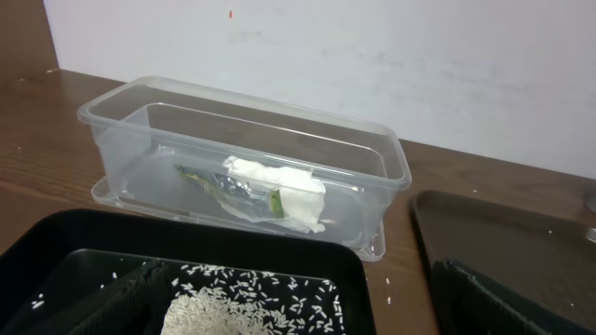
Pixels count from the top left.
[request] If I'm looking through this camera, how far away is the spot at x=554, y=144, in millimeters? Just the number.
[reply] 592
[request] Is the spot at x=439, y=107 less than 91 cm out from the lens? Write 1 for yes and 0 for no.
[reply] 1
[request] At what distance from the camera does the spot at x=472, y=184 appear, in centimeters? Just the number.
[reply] 50.9
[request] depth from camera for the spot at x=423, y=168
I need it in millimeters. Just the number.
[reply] 523
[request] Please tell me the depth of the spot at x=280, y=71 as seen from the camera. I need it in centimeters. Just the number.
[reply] 57.0
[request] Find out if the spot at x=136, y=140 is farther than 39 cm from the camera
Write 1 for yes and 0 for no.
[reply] 0
